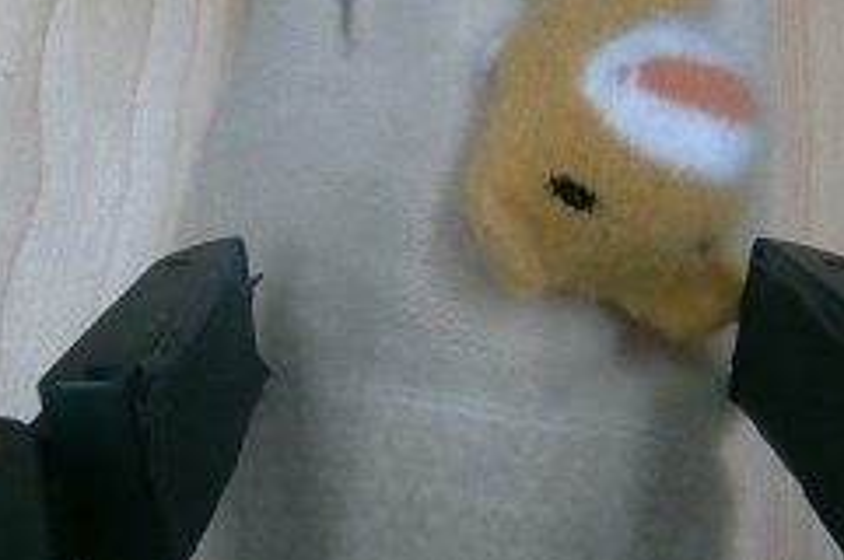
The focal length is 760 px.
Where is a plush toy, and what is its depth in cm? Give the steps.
Pixel: (618, 141)
Edges: (492, 95), (757, 119)
Span in pixels = sqrt((757 - 492)^2 + (119 - 95)^2) = 266 px
True span ≈ 3.1 cm
Distance = focal length * true span / span in pixels = 760 * 3.1 / 266 = 8.9 cm
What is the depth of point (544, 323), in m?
0.096
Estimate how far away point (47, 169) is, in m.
0.139
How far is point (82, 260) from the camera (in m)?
0.135
